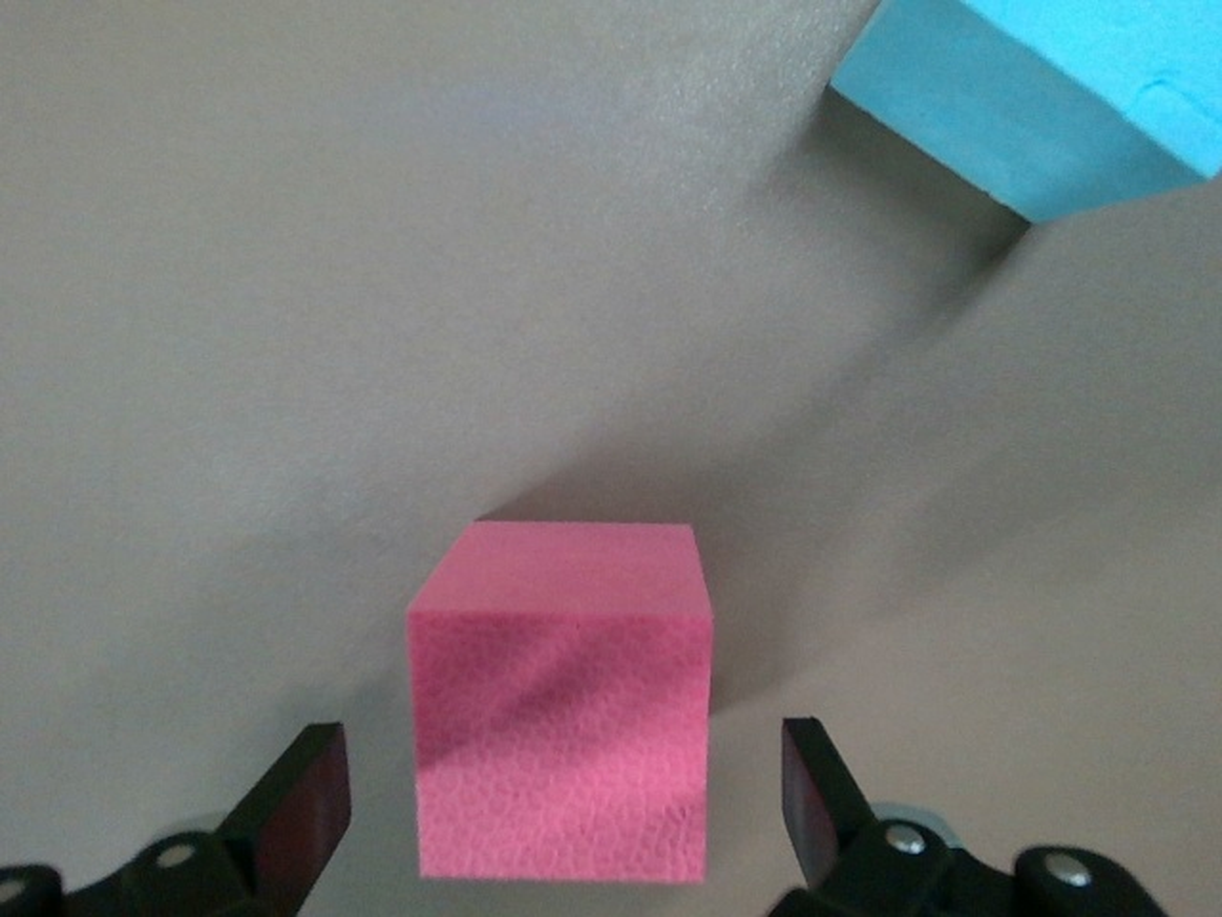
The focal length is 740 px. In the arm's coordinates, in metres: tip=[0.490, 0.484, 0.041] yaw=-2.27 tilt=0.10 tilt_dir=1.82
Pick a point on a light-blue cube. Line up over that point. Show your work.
Light-blue cube: at (1066, 106)
Going straight down, the gripper lands at: (567, 730)
Error right in the picture ≈ 0.090 m
Error up in the picture ≈ 0.125 m
Picture right, in the arm's axes = (cos(yaw), sin(yaw)) = (cos(-2.27), sin(-2.27)) = (-0.644, -0.765)
Picture up, in the arm's axes = (-sin(yaw), cos(yaw)) = (0.765, -0.644)
Move = error right × picture right + error up × picture up = 0.090 × (-0.644, -0.765) + 0.125 × (0.765, -0.644) = (0.038, -0.149) m
New position = tip + move = (0.490, 0.484) + (0.038, -0.149) = (0.528, 0.335) m
Length of the move = √(0.038² + (-0.149)²) = 0.154 m
Lined up to begin with (within 0.02 m)? 0.154 ≥ 0.02, so no
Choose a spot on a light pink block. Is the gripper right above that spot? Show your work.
Light pink block: at (562, 635)
Going straight down, the gripper lands at: (567, 730)
Error right in the picture ≈ 0.002 m
Error up in the picture ≈ 0.030 m
Picture right, in the arm's axes = (cos(yaw), sin(yaw)) = (cos(-2.27), sin(-2.27)) = (-0.644, -0.765)
Picture up, in the arm's axes = (-sin(yaw), cos(yaw)) = (0.765, -0.644)
Move = error right × picture right + error up × picture up = 0.002 × (-0.644, -0.765) + 0.030 × (0.765, -0.644) = (0.022, -0.021) m
New position = tip + move = (0.490, 0.484) + (0.022, -0.021) = (0.512, 0.463) m
Length of the move = √(0.022² + (-0.021)²) = 0.030 m
Lined up (within 0.02 m)? 0.030 ≥ 0.02, so no
